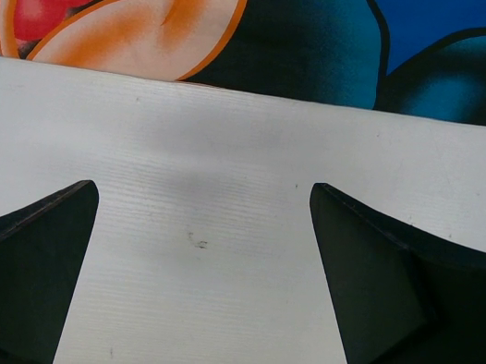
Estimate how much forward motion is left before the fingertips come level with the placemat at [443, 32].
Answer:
141 millimetres
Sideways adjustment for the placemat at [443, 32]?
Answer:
right by 163 millimetres
